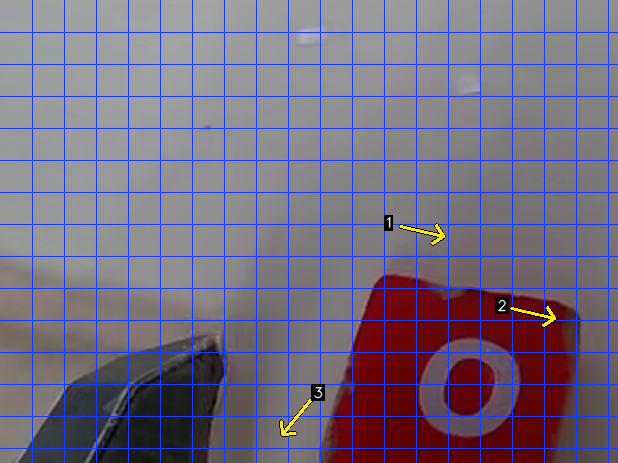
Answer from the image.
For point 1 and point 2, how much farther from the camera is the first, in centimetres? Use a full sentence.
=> The additional distance from the camera to point 1, beyond point 2, is 2.1 centimeters.
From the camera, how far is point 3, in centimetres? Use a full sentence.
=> The distance from the camera to point 3 comes out to 11.1 centimeters.
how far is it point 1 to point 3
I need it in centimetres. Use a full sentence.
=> The vector from point 1 to point 3 has a length of 3.8 centimeters.
